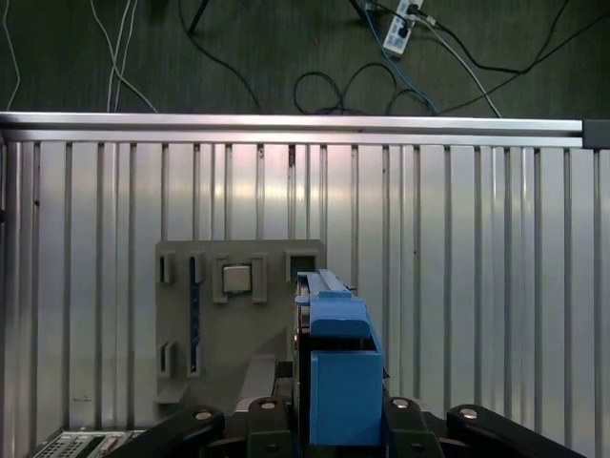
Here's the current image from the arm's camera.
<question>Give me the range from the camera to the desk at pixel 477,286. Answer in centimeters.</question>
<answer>Maybe 48.4 centimeters.</answer>
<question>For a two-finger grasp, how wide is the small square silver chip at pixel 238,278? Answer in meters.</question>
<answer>About 0.033 meters.</answer>
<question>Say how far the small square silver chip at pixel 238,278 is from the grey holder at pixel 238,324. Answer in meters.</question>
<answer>The distance is about 0.060 meters.</answer>
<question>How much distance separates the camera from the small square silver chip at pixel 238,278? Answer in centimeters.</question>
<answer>45.5 centimeters, roughly.</answer>
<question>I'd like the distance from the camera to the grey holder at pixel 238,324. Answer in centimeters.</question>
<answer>46.5 centimeters or so.</answer>
